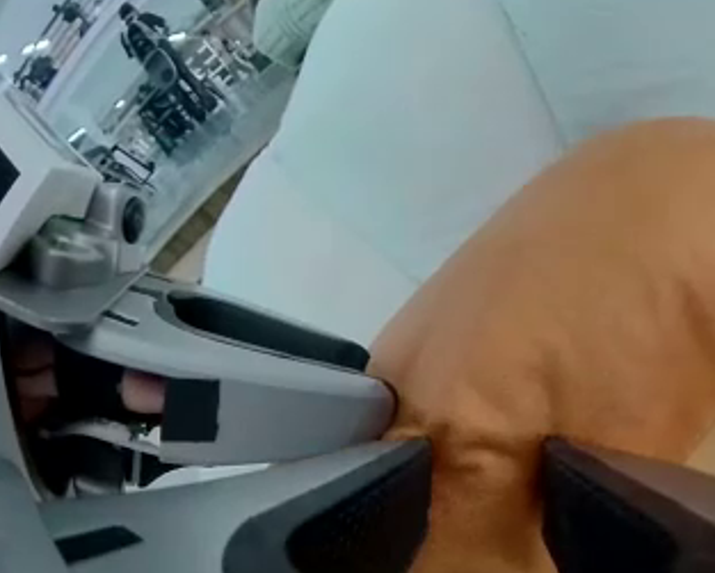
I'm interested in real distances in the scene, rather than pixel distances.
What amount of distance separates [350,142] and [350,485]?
259 mm

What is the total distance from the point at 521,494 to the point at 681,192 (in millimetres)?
115

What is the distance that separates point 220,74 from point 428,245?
3603mm

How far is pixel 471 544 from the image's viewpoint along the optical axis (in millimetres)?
100

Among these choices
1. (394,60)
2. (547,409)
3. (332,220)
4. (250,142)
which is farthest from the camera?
(250,142)

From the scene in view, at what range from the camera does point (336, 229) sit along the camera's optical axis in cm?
30.5

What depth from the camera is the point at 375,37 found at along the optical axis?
0.818 feet

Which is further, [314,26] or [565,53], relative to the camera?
[314,26]

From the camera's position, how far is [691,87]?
0.123 m

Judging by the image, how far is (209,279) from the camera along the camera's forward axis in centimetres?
38.0

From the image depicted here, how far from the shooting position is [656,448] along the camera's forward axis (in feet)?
0.268

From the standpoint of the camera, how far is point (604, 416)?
89 millimetres

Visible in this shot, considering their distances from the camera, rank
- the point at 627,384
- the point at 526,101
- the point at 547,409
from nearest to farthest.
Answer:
the point at 627,384 → the point at 547,409 → the point at 526,101

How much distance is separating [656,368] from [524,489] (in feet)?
0.190

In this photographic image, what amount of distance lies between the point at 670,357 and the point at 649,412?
0.025 m

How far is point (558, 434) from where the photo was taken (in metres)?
0.091

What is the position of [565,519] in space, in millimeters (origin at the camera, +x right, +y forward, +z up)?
(54, 76, -70)

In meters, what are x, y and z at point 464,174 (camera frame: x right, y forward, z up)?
(0.077, 0.241, 0.085)

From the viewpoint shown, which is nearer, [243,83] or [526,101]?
[526,101]

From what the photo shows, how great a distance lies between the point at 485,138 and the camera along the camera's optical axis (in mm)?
228

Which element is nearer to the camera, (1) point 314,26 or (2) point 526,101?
(2) point 526,101

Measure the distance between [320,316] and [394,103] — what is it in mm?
184

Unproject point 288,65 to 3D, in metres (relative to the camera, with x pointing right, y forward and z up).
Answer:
(-0.121, 0.480, 0.322)
